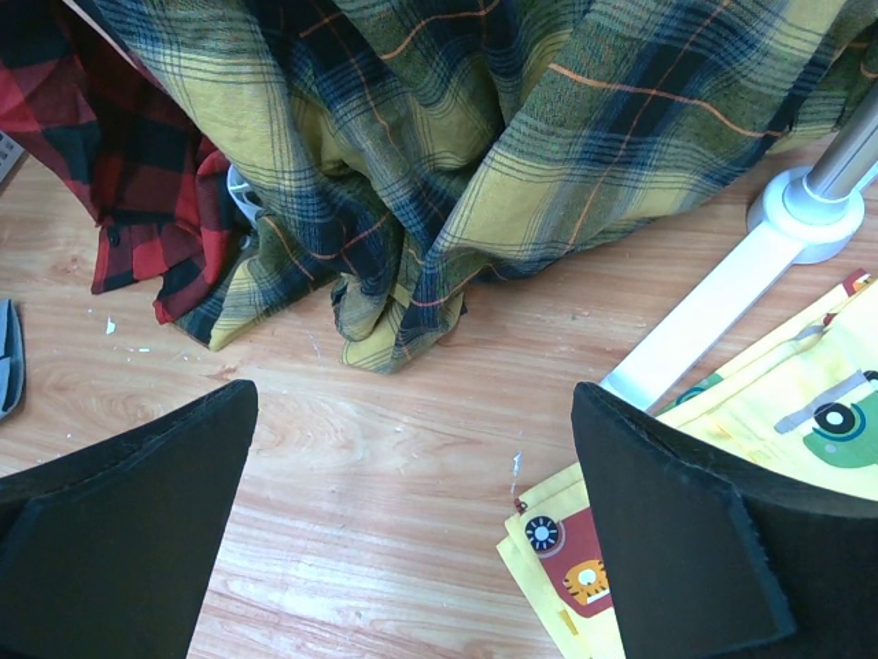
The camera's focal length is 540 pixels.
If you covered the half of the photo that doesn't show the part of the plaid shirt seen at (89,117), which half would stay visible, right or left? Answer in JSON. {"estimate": "left"}
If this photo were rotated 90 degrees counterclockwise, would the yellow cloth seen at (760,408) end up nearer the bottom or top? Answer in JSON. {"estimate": "top"}
